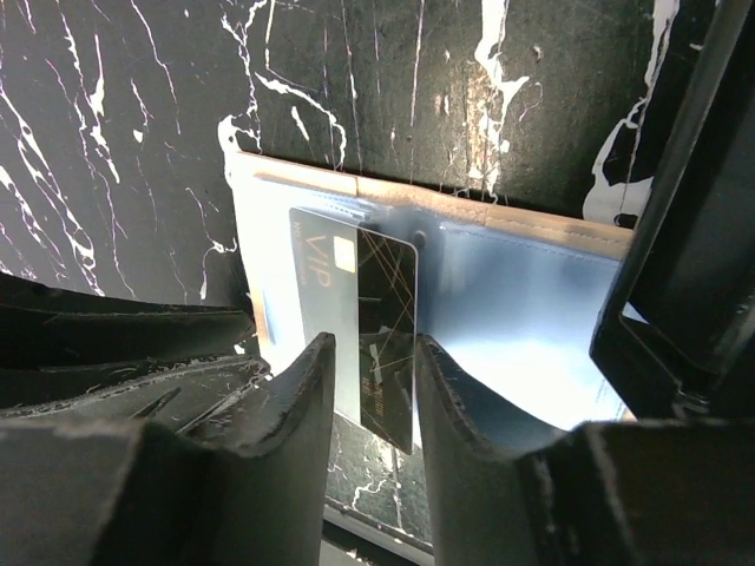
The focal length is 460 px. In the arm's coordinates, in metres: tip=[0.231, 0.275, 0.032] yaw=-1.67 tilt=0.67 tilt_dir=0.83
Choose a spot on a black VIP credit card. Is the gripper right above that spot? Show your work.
Black VIP credit card: at (355, 271)
Spot straight below the gripper: (396, 329)
Error right in the image ≈ -0.017 m
Error up in the image ≈ 0.017 m
Image right, in the arm's axes = (cos(yaw), sin(yaw)) = (cos(-1.67), sin(-1.67)) = (-0.099, -0.995)
Image up, in the arm's axes = (-sin(yaw), cos(yaw)) = (0.995, -0.099)
Move = error right × image right + error up × image up = -0.017 × (-0.099, -0.995) + 0.017 × (0.995, -0.099) = (0.019, 0.015) m
Target = tip + move = (0.231, 0.275) + (0.019, 0.015) = (0.250, 0.290) m
Length of the move = √(0.019² + 0.015²) = 0.024 m
Lined up (within 0.02 m)? 0.024 ≥ 0.02, so no
